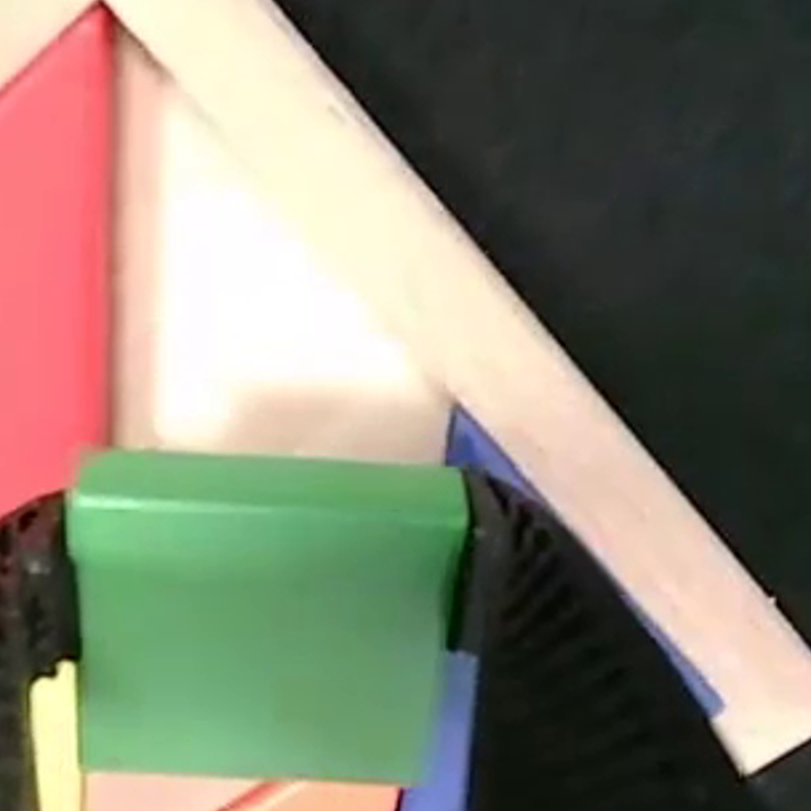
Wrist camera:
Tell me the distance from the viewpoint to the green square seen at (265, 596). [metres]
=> about 0.120 m
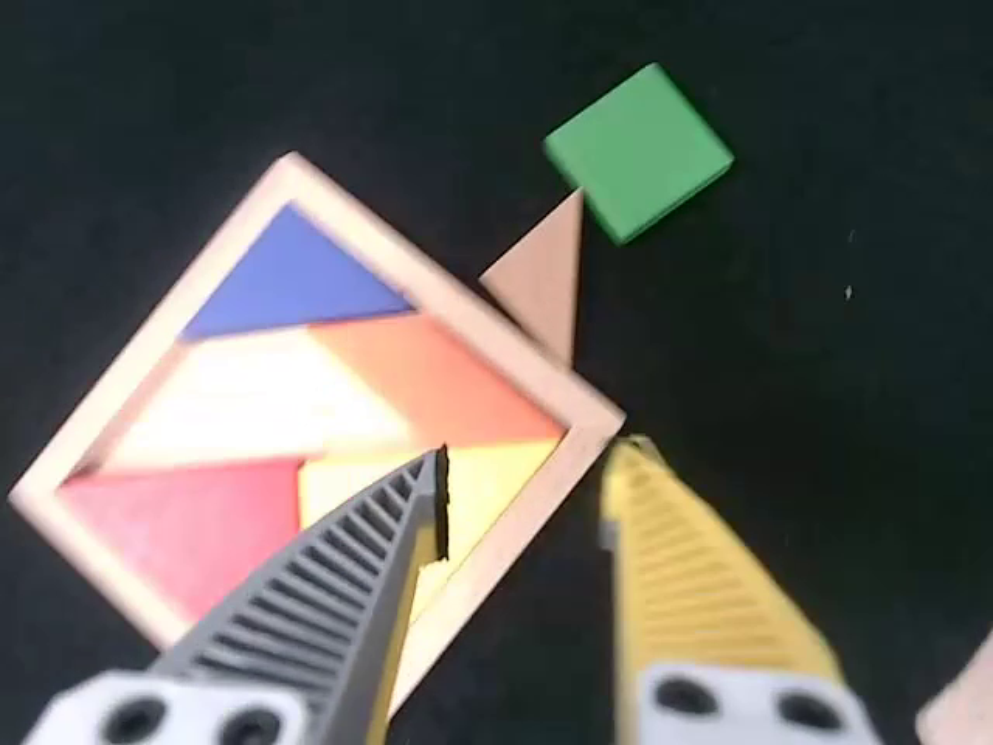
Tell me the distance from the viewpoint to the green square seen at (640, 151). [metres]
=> about 0.184 m
